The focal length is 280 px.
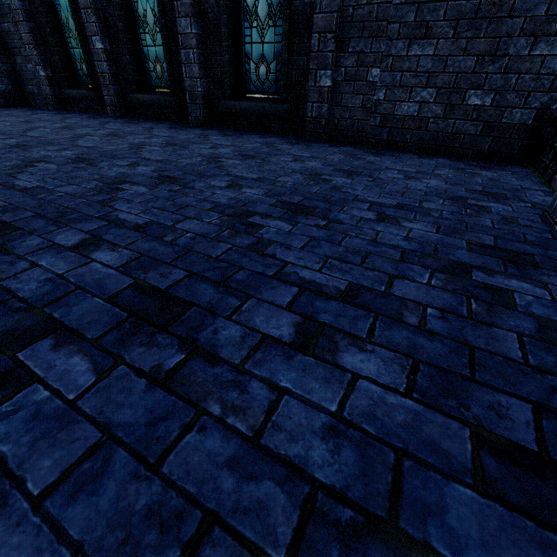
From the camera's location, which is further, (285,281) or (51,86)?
(51,86)

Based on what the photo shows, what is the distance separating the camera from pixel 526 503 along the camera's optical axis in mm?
699

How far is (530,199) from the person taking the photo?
279 cm

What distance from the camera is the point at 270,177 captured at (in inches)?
124

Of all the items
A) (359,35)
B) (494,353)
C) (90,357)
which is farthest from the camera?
(359,35)

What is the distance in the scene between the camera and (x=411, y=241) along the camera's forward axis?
191 cm

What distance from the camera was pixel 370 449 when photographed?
791 millimetres

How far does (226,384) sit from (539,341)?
4.23 feet

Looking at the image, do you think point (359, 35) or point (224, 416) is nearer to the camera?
point (224, 416)

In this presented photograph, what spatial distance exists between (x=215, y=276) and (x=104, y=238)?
885mm

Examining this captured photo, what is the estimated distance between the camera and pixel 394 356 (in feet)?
3.52

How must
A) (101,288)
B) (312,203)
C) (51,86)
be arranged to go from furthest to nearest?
(51,86) → (312,203) → (101,288)

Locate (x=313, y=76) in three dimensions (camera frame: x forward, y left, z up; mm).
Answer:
(4926, -623, 3579)

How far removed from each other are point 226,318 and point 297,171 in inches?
105

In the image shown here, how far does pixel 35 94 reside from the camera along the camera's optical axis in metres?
9.03

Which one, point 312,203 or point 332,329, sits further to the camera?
point 312,203

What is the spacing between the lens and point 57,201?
229 centimetres

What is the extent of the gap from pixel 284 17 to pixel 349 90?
5.61ft

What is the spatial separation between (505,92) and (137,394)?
5636 mm

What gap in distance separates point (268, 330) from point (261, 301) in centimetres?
19

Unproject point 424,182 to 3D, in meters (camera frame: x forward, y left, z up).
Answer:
(3.19, -1.67, 1.10)

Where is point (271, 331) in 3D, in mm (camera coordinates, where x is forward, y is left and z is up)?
(1161, 31, -220)

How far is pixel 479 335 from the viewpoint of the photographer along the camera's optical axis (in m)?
1.18
